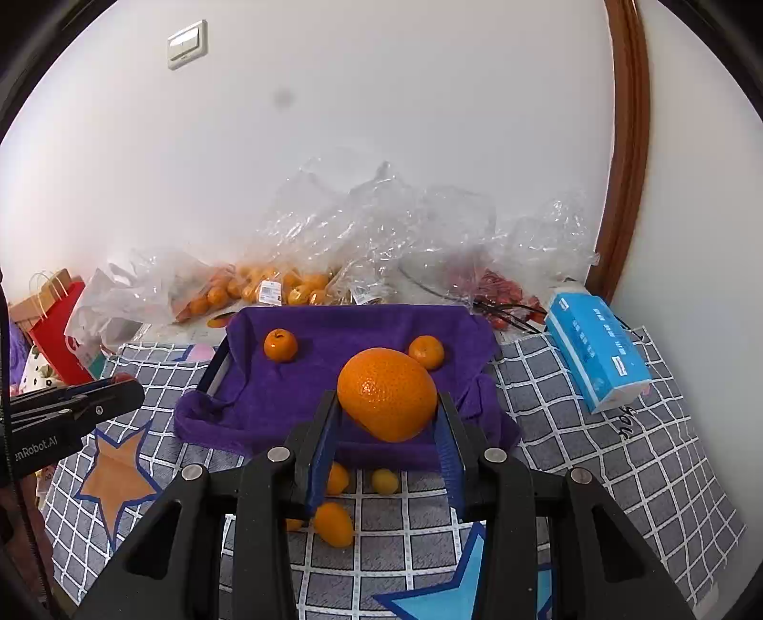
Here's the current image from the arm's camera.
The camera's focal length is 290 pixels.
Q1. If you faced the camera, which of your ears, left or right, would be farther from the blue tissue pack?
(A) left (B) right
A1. (B)

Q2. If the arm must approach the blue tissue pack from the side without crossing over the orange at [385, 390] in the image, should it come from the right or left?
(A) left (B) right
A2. (B)

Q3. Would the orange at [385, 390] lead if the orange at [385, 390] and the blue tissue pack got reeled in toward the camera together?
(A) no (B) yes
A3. (B)

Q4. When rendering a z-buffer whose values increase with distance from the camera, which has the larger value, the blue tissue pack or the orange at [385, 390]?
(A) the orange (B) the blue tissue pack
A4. (B)

